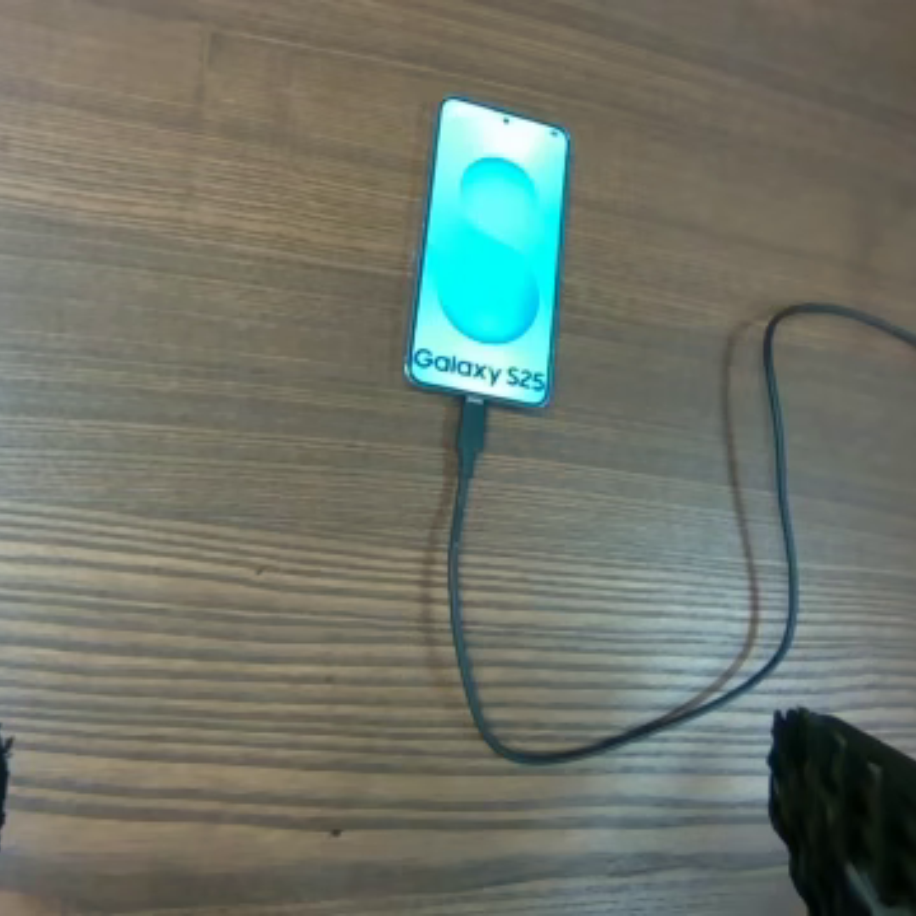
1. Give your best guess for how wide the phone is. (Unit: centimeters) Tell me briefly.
Just about 6.8 centimeters.
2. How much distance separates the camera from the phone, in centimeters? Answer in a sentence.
It's about 39.8 centimeters away.
